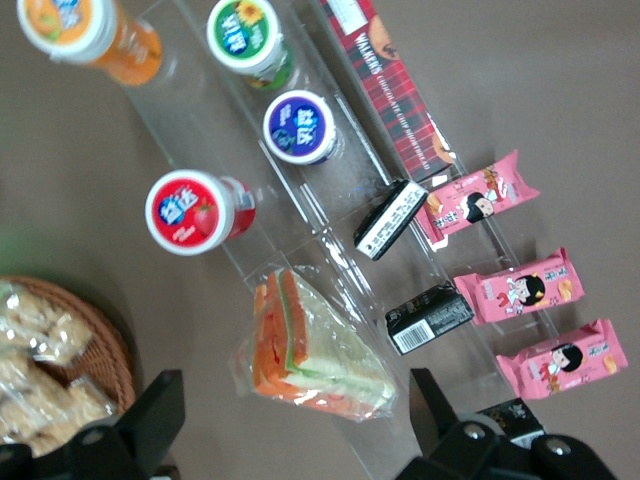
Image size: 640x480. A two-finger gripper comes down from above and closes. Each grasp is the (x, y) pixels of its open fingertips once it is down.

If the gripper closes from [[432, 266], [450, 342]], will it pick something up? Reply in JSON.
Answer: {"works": true}

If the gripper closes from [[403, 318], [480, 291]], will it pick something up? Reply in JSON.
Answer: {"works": false, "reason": "finger_hits_object"}

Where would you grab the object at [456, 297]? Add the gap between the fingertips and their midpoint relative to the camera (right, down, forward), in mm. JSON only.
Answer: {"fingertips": [[403, 288], [442, 339]], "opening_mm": 63, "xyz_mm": [93, 69, 363]}

